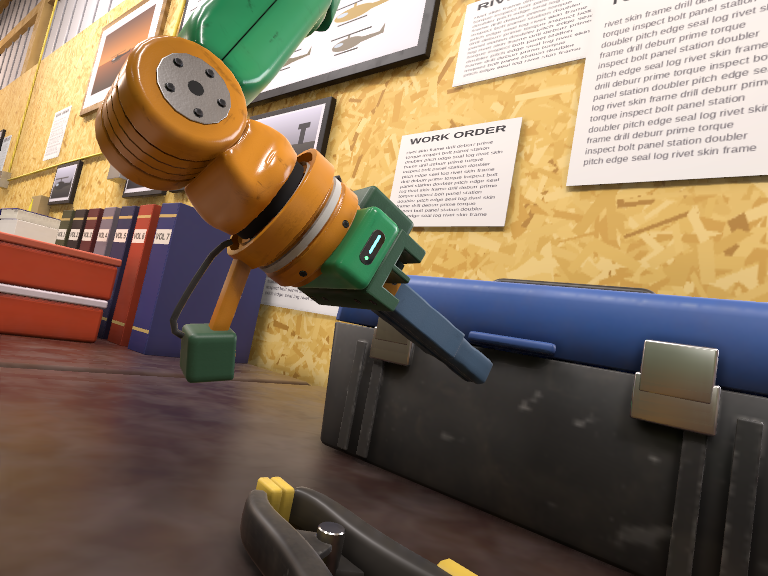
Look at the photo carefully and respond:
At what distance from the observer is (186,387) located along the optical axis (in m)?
0.658

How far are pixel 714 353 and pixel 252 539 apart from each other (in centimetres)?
27.5

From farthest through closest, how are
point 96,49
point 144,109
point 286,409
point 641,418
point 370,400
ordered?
1. point 96,49
2. point 286,409
3. point 370,400
4. point 641,418
5. point 144,109

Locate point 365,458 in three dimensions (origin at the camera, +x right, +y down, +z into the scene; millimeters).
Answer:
(-17, 157, 445)

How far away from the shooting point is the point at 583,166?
0.727 meters

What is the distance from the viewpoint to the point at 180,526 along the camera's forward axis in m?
0.253

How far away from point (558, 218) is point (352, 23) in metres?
0.720

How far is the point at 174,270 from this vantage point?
37.32 inches

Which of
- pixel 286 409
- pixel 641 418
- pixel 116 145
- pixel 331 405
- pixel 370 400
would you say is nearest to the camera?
pixel 116 145

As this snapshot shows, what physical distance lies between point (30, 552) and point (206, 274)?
2.755 ft

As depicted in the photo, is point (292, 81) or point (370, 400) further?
point (292, 81)

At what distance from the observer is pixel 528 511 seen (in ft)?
1.135

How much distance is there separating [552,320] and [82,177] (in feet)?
7.793

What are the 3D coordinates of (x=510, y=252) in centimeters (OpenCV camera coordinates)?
(20.3, -5.7, 77.9)

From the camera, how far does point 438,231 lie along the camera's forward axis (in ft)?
2.876

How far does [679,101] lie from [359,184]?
587 millimetres

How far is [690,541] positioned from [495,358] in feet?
0.531

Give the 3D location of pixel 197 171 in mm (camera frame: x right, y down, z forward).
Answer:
(-86, -54, 224)

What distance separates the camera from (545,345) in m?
0.350

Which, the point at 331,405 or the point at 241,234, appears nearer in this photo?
the point at 241,234

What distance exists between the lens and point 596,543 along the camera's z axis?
31.5cm

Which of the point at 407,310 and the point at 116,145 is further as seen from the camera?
the point at 407,310

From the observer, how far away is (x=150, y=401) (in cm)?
53.1
